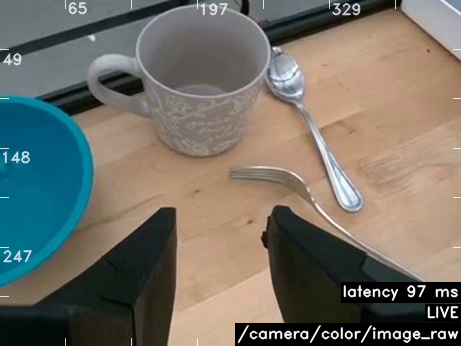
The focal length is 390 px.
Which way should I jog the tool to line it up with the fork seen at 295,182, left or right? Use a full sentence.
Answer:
To line up with the fork seen at 295,182, the gripper must shift right.
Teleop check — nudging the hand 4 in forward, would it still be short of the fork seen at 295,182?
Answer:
Yes
